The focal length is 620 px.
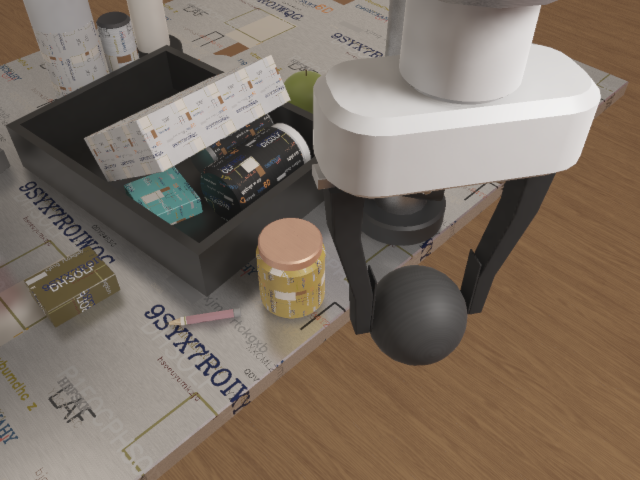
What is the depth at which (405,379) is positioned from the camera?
1.484 metres

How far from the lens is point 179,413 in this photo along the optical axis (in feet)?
2.153

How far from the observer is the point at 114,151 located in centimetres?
77.3

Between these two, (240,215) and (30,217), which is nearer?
(240,215)

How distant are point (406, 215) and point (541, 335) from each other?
0.919 m

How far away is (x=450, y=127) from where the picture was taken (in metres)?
0.235

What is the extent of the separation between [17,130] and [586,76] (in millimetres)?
827

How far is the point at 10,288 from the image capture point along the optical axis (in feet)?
2.544

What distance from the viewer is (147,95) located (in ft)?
3.451

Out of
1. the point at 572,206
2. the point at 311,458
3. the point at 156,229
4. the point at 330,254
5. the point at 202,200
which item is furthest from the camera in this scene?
the point at 572,206

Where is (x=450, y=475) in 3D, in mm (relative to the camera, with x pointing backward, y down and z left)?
(-1321, 499, -276)

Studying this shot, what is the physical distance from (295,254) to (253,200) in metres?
0.157

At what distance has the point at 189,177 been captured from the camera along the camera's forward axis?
92.1cm

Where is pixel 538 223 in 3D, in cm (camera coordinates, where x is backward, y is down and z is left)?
(-185.9, -4.9, -65.1)

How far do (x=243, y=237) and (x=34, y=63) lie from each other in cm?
66.3

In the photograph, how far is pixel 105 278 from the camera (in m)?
0.747

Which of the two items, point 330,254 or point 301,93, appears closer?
point 330,254
